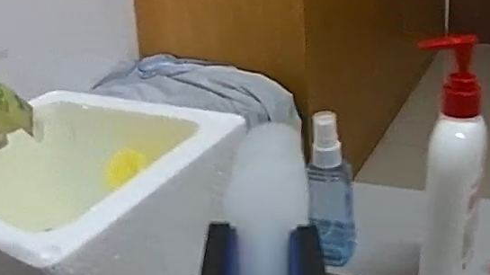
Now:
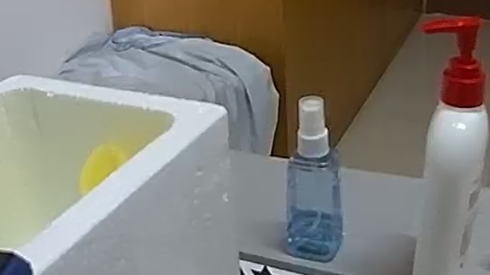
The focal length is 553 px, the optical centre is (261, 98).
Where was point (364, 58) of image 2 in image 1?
[386, 87]
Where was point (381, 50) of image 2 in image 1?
[403, 79]
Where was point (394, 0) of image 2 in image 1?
[415, 29]
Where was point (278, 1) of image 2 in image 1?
[300, 30]
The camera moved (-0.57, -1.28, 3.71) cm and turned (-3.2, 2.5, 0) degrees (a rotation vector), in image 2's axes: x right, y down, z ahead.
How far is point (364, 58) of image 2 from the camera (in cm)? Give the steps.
Match in image 1: (386, 87)
Lens distortion: small
With the camera's turn undone = (386, 87) rotated by (3.2, -2.5, 0) degrees = (361, 56)
Shift in x = 361 − 364 = -3 px, too small to triangulate
Depth by eye ≈ 235.3 cm
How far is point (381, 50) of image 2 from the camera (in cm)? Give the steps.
Match in image 1: (403, 79)
Lens distortion: small
With the camera's turn undone = (403, 79) rotated by (3.2, -2.5, 0) degrees = (378, 48)
Shift in x = 378 − 381 = -3 px, too small to triangulate
Depth by eye ≈ 262.2 cm
